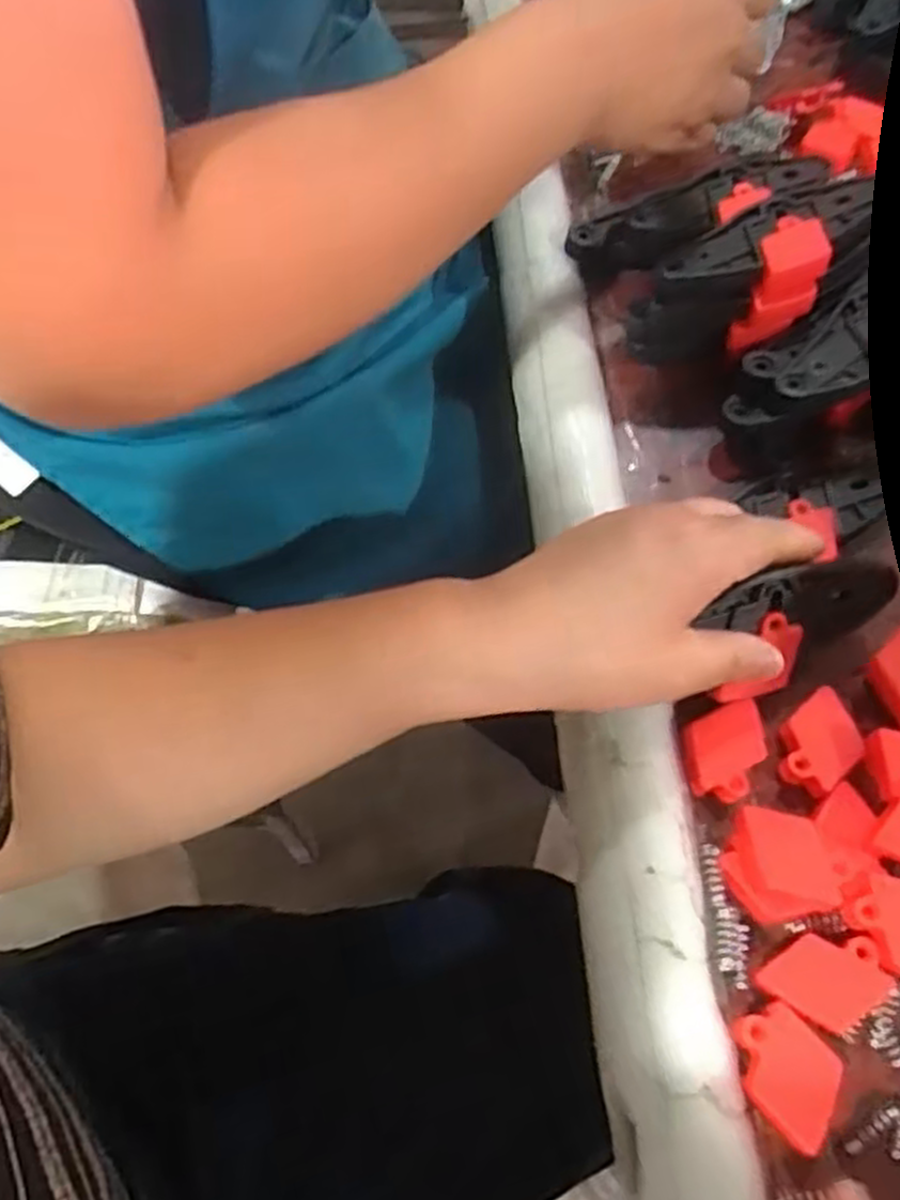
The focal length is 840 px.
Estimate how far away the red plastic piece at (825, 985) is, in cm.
29.5
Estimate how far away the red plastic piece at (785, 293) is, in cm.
40.3
